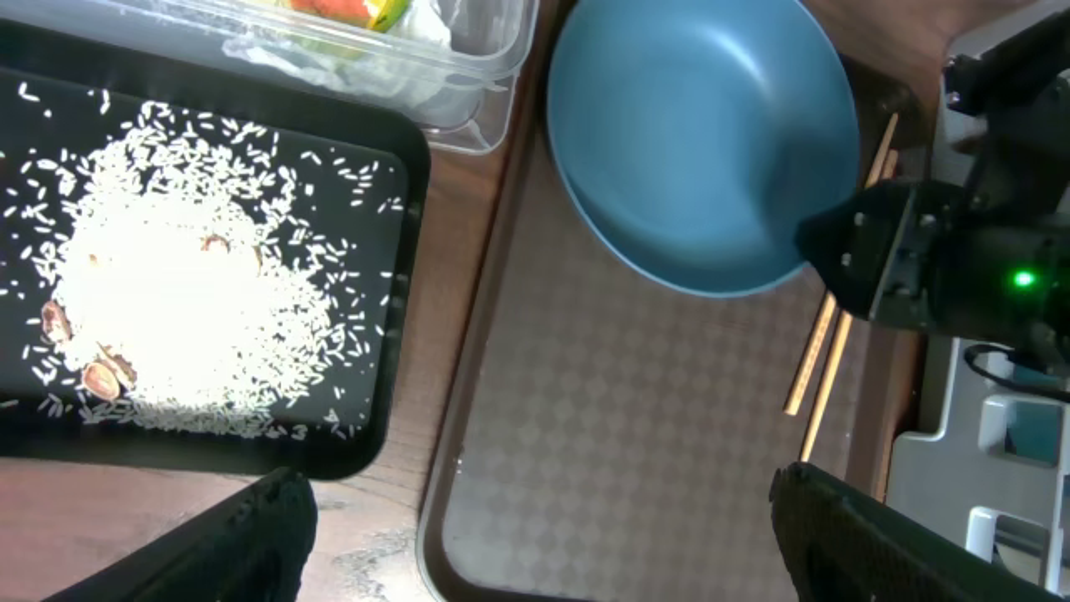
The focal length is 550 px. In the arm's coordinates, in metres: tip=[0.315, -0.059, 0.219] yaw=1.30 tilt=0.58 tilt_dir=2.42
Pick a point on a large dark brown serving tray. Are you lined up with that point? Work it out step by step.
Large dark brown serving tray: pixel (64, 66)
Going straight down, the gripper lands at: (427, 383)
Offset right in the picture ~ -0.182 m
Offset up in the picture ~ 0.159 m
Picture right, in the arm's axes = (cos(yaw), sin(yaw)) = (cos(1.30), sin(1.30)) = (0.267, 0.964)
Picture up, in the arm's axes = (-sin(yaw), cos(yaw)) = (-0.964, 0.267)
Move = offset right * picture right + offset up * picture up = -0.182 * (0.267, 0.964) + 0.159 * (-0.964, 0.267) = (-0.202, -0.133) m
New position = tip + move = (0.315, -0.059) + (-0.202, -0.133) = (0.113, -0.192) m
Length of the move = sqrt((-0.202)**2 + (-0.133)**2) = 0.242 m
Lined up (within 0.02 m)? 0.242 >= 0.02, so no
